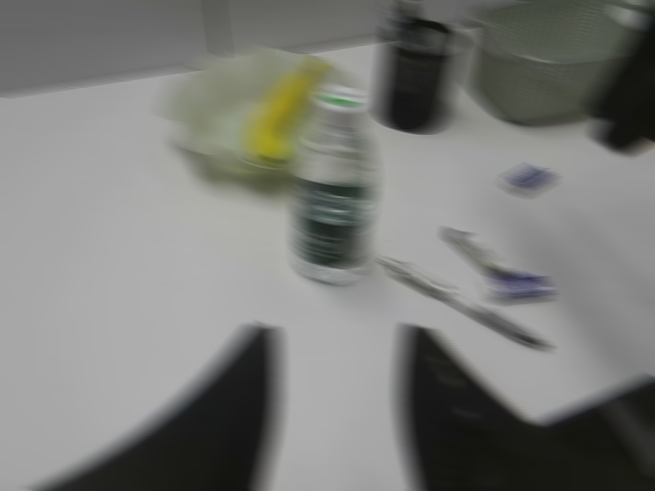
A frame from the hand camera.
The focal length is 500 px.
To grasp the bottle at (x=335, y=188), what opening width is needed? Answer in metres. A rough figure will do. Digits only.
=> 0.05
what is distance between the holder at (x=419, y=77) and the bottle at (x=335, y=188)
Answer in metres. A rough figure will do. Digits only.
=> 0.25
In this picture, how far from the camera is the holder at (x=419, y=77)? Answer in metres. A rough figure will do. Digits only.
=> 0.55
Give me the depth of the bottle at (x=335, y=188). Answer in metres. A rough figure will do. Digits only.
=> 0.36
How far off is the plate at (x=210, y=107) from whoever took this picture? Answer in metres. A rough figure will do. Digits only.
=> 0.58
